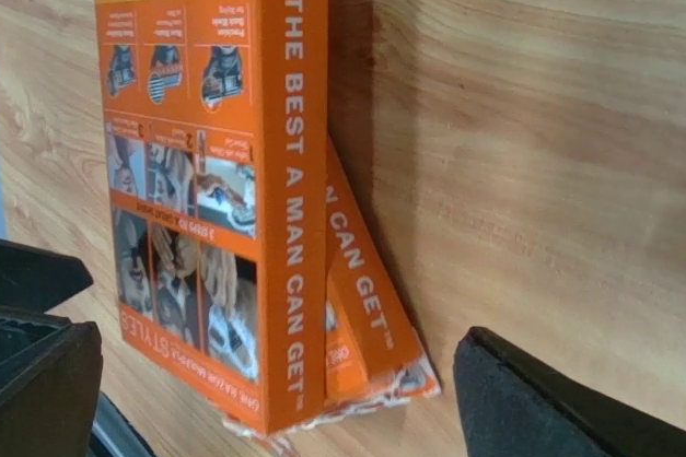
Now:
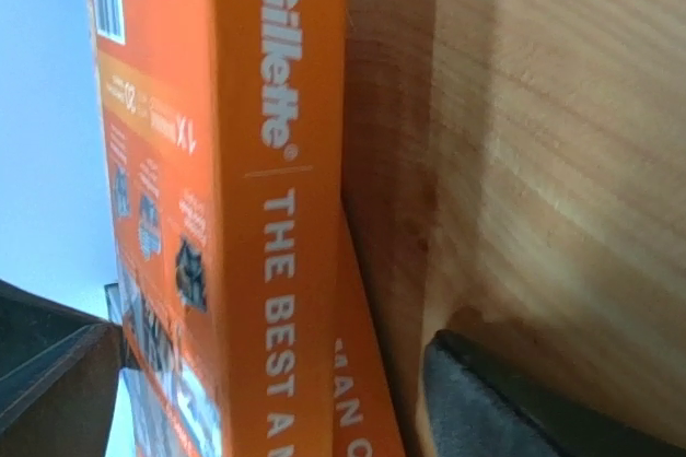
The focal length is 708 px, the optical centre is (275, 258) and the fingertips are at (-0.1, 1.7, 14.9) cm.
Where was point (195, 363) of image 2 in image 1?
[224, 148]
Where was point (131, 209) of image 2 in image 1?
[137, 72]
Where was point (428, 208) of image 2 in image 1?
[373, 31]
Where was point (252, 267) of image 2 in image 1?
[277, 49]
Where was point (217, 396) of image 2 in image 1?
[251, 157]
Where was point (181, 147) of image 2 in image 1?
out of view
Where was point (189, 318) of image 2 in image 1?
[219, 112]
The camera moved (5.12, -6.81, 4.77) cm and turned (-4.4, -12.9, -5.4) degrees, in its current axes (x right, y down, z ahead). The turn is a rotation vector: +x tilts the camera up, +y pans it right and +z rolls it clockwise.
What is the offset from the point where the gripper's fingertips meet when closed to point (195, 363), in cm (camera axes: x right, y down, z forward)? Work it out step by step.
Same point in image 1: (224, 148)
Lens distortion: small
Without the rotation = (224, 148) rotated by (4.4, 12.9, 5.4) degrees = (398, 93)
Parallax in y = 93 - 363 = -270 px
Pixels from centre = 93 - 258 = -165 px
Depth = (focal length * move down - pixels from centre * move ahead) / parallax = (708 * (-6.81) - (-165) * 4.77) / (-270) = (-4821.48 - (-787.05)) / (-270) = -4034.43 / (-270) = 14.9 cm
Right of the camera = (x - centre x) * depth / focal length = (195 - 275) * 14.9 / 708 = -1.7 cm
Down from the camera = (y - centre y) * depth / focal length = (363 - 258) * 14.9 / 708 = 2.2 cm
Offset = (right, down, depth) - fingertips = (-1.7, 2.2, 14.9) - (-0.1, 1.7, 14.9) = (-1.6, 0.5, 0.0) cm
Would closing now pinch that exact spot? yes
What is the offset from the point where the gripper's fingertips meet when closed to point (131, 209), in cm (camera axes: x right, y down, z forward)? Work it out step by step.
Same point in image 1: (137, 72)
Lens distortion: small
Without the rotation = (137, 72) rotated by (4.4, 12.9, 5.4) degrees = (317, 11)
Parallax in y = 11 - 209 = -198 px
Pixels from centre = 11 - 258 = -247 px
Depth = (focal length * move down - pixels from centre * move ahead) / parallax = (708 * (-6.81) - (-247) * 4.77) / (-198) = (-4821.48 - (-1178.19)) / (-198) = -3643.29 / (-198) = 18.4 cm
Right of the camera = (x - centre x) * depth / focal length = (131 - 275) * 18.4 / 708 = -3.7 cm
Down from the camera = (y - centre y) * depth / focal length = (209 - 258) * 18.4 / 708 = -1.3 cm
Offset = (right, down, depth) - fingertips = (-3.7, -1.3, 18.4) - (-0.1, 1.7, 14.9) = (-3.6, -3.0, 3.5) cm
Would closing now pinch that exact spot? no
